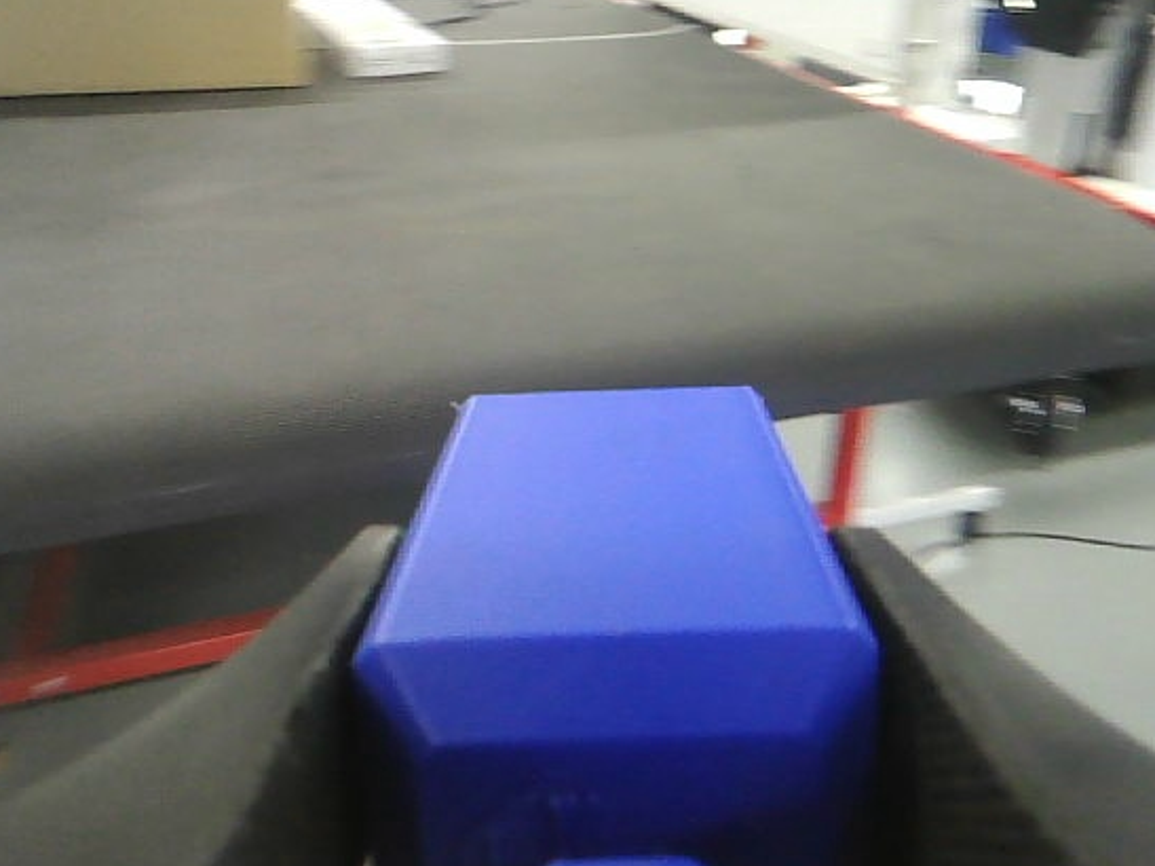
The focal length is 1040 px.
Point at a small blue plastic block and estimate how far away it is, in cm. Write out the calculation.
Position in the image: (615, 662)
Endpoints: (364, 638), (873, 638)
Span in pixels = 873 - 364 = 509 px
Actual span ≈ 4.4 cm
Distance from the camera = focal length * actual span / span in pixels = 1040 * 4.4 / 509 = 9.0 cm
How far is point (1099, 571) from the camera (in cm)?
180.6
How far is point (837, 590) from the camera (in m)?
0.096
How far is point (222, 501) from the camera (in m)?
0.696
